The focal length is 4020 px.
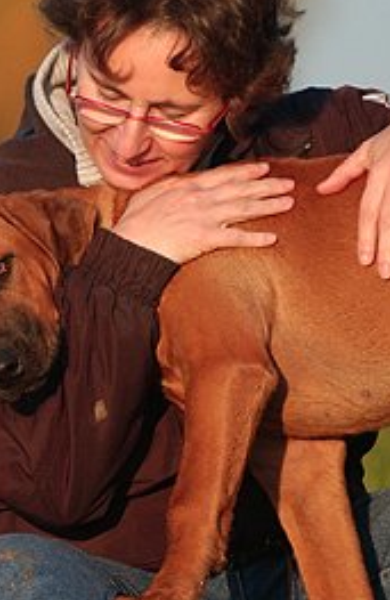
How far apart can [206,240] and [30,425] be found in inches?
24.8

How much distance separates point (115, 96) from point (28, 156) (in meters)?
0.92

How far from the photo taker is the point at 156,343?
30.2 feet

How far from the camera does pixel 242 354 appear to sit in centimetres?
928

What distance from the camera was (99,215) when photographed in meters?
10.3

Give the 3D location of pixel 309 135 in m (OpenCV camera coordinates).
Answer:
(0.31, -0.44, 10.87)

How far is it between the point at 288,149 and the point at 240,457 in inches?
74.8

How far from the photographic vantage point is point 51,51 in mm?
10501

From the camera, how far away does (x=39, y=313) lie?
376 inches

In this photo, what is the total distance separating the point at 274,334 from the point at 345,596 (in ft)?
2.32

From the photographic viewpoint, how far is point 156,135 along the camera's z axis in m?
10.00

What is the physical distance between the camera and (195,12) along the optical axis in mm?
9792

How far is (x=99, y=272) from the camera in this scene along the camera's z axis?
935cm

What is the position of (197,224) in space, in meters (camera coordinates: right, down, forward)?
(0.01, -0.18, 9.56)

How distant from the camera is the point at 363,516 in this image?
10461 millimetres

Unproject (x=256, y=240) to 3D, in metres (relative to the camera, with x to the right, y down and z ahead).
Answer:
(0.15, -0.15, 9.83)

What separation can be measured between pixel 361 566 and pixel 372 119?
1.65 meters

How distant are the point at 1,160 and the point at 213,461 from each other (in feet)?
6.46
